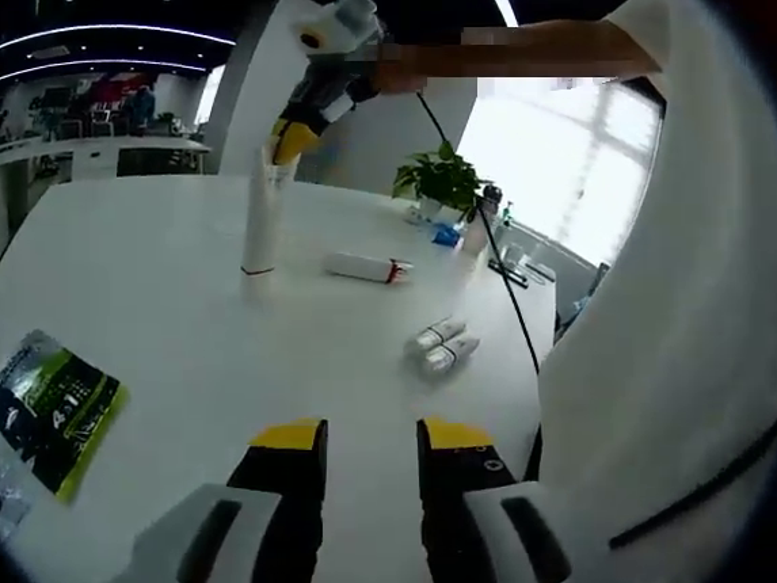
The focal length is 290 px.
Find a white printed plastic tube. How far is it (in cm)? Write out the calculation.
Position in the image: (350, 265)
Endpoints: (324, 262), (408, 273)
Size in pixels = sqrt((408 - 324)^2 + (273 - 262)^2) = 85 px
Actual size: about 14.9 cm
Depth = focal length * actual size / size in pixels = 290 * 14.9 / 85 = 50.8 cm
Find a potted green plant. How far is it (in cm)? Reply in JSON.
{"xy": [441, 179], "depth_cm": 103.9}
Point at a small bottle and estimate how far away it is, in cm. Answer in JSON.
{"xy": [446, 328], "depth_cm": 35.8}
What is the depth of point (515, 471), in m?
0.209
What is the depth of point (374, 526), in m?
0.143
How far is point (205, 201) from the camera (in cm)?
60.3
